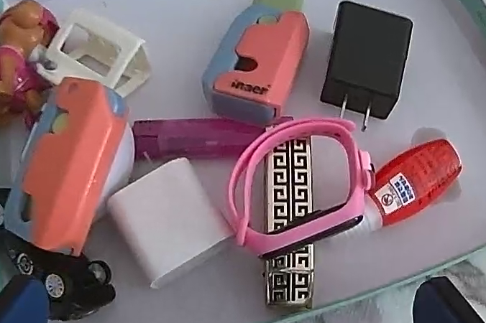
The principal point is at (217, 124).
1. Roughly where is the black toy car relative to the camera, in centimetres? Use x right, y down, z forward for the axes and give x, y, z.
(-6.1, 5.5, 16.8)
